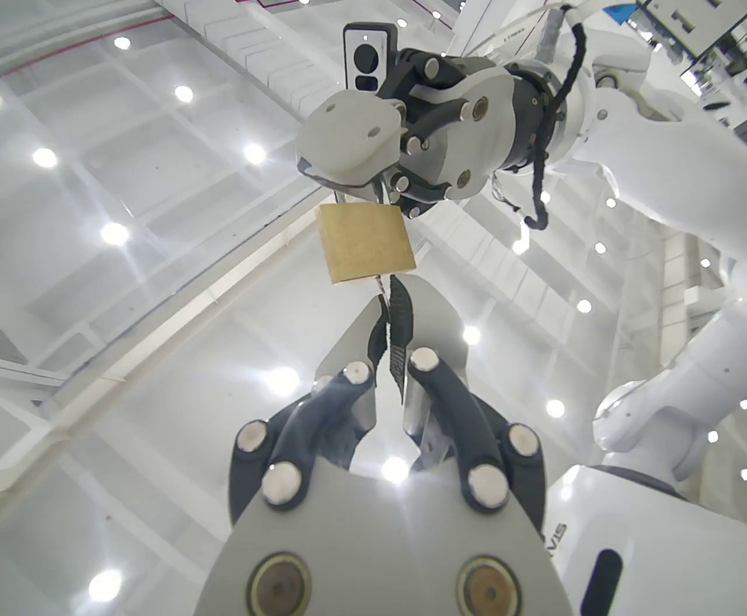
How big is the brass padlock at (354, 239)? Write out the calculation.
Physical span ≈ 4.5 cm
Endpoints: (322, 245), (406, 230)
Apparent span = sqrt((406 - 322)^2 + (245 - 230)^2) = 85 px
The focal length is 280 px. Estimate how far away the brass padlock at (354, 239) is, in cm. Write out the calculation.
Distance = focal length * physical span / apparent span = 280 * 4.5 / 85 = 14.8 cm
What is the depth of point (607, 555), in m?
0.230
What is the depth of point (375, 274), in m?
0.138
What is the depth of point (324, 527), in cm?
6.0
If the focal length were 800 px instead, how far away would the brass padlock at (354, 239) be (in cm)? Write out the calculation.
Distance = focal length * physical span / apparent span = 800 * 4.5 / 85 = 42.4 cm
